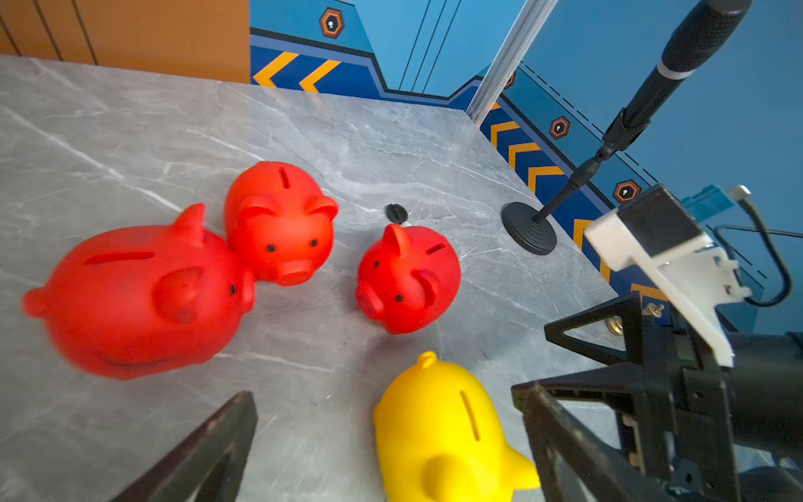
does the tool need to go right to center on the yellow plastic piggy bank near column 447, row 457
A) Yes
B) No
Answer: A
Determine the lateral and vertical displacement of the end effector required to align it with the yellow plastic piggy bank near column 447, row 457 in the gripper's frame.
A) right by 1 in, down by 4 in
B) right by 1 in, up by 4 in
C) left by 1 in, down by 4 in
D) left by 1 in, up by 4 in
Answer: A
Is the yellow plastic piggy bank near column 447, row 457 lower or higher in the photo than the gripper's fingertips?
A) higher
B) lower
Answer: B
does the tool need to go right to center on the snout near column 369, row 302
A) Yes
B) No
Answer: B
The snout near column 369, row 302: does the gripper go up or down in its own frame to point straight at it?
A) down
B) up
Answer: A
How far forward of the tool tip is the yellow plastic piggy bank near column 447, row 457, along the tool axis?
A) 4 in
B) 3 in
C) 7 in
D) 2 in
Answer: D
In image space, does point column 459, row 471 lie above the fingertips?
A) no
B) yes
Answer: A
